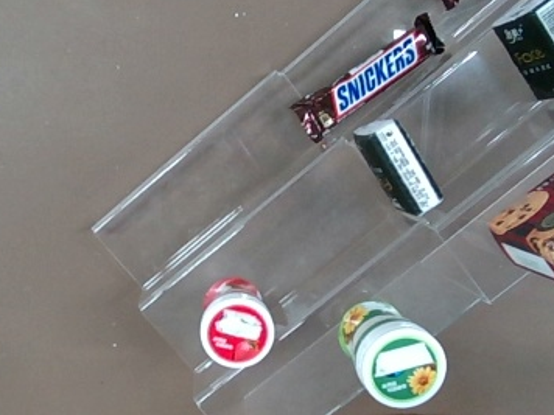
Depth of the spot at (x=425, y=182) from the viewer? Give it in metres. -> 0.449
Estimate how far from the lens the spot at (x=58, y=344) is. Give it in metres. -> 0.578
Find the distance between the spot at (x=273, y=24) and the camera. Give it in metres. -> 0.572
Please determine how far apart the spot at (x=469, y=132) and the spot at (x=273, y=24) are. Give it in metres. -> 0.206
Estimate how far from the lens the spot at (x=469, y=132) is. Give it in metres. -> 0.603
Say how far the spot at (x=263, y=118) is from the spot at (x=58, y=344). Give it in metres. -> 0.294
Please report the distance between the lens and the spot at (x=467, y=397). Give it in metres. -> 0.632
